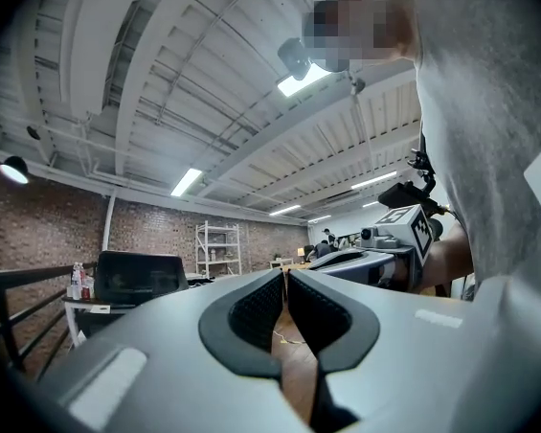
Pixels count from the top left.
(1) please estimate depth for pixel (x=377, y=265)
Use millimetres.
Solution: 138 mm.
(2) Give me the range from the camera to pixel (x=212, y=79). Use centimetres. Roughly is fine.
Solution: Its depth is about 120 cm.
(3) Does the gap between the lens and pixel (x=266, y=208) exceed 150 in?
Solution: yes
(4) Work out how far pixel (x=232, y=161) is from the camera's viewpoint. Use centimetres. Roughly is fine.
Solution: 256 cm from the camera.
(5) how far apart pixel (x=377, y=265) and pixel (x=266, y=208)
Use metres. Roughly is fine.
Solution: Roughly 5.00 m in a straight line.
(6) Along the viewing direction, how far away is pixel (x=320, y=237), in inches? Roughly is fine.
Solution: Estimated at 193 in.
